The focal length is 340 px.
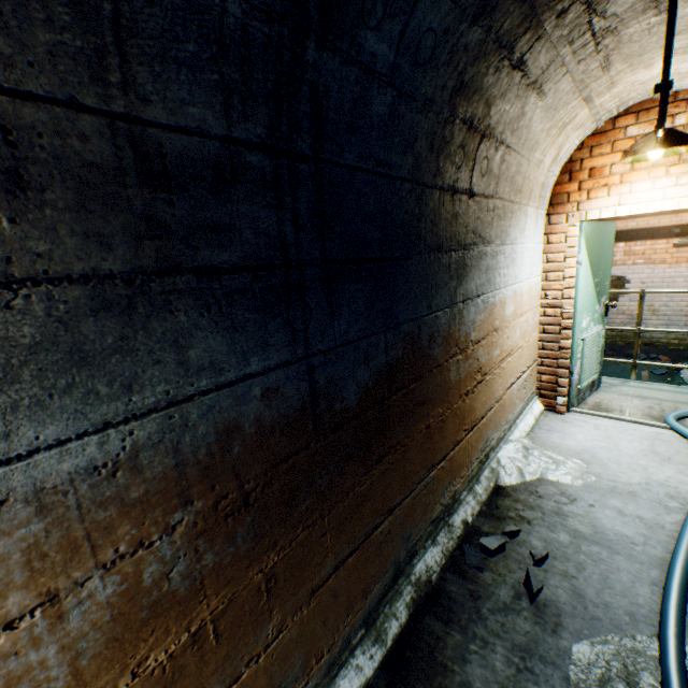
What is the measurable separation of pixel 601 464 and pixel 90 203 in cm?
387

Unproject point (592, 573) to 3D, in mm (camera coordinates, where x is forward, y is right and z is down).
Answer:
(2045, 1479, 1364)

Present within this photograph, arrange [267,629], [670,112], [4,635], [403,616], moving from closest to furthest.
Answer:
[4,635]
[267,629]
[403,616]
[670,112]

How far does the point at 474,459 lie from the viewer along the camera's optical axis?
271 cm

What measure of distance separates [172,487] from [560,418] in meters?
4.18

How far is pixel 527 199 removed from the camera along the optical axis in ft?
10.0

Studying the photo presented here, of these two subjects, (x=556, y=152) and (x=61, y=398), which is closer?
(x=61, y=398)

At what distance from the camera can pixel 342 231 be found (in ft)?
4.35

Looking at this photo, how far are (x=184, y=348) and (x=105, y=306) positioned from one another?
20 cm

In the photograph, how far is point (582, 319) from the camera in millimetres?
3877

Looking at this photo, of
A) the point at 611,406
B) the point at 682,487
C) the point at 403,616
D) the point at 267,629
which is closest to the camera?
the point at 267,629

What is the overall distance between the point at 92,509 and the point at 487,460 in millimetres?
2877

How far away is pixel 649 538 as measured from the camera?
2252mm

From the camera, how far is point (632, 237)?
6766 mm

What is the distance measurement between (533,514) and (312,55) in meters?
3.00

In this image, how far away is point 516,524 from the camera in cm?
246

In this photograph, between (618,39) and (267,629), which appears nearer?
(267,629)

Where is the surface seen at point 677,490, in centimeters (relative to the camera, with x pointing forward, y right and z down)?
(264, 257, 113)

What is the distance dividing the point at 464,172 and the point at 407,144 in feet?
2.14

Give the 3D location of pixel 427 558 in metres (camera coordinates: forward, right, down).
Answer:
(2.11, 0.51, 1.32)

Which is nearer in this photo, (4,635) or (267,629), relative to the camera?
(4,635)

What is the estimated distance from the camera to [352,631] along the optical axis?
1626 mm

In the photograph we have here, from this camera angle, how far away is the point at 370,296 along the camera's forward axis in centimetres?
150
